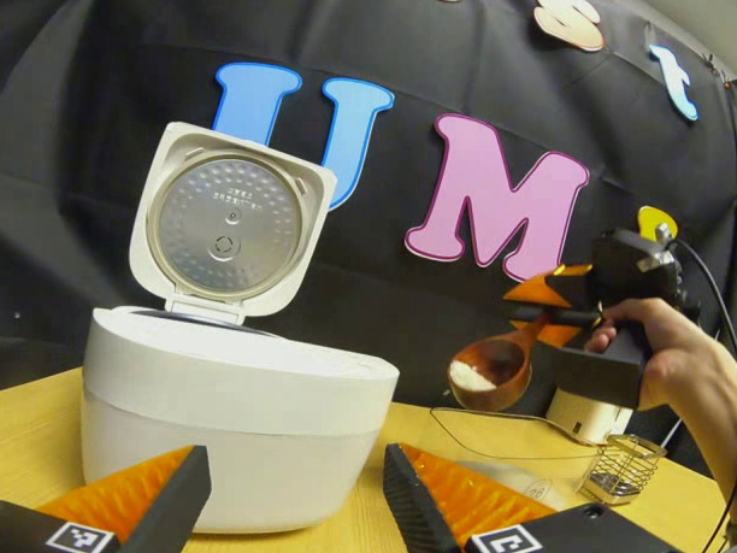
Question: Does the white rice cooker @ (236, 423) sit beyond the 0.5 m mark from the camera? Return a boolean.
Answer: False

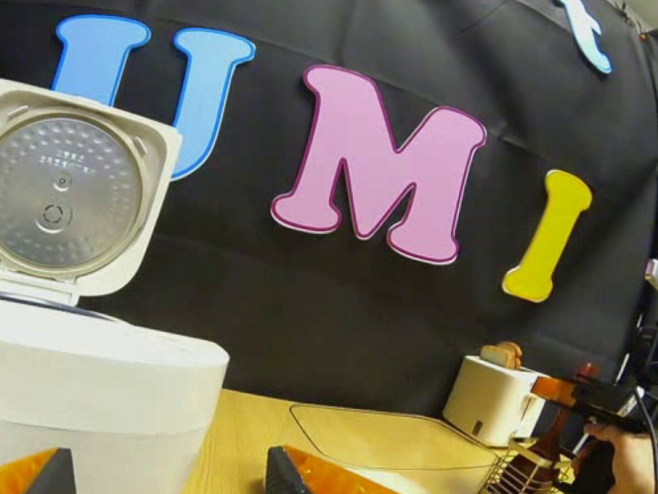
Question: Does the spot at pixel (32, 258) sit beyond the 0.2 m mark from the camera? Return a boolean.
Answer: True

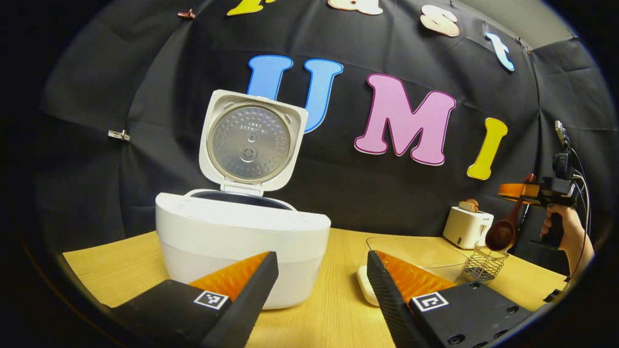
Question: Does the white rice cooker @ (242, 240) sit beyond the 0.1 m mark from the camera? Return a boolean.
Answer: True

